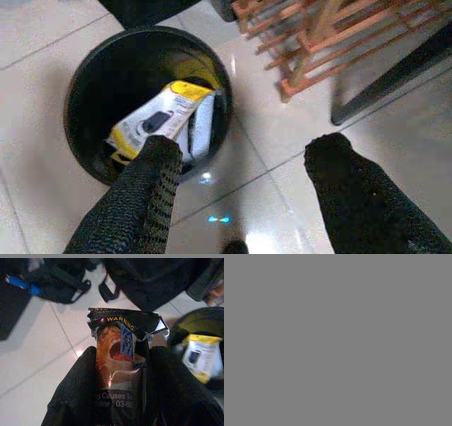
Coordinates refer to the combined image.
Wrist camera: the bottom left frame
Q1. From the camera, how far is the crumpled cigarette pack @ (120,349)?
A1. Looks like 8.2 cm.

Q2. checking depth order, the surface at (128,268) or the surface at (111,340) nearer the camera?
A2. Going with the surface at (111,340).

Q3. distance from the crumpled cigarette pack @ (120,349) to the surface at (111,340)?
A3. It comes to 0.8 cm.

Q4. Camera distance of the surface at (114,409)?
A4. It's about 6.8 cm away.

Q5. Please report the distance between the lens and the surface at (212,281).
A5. Roughly 52.6 cm.

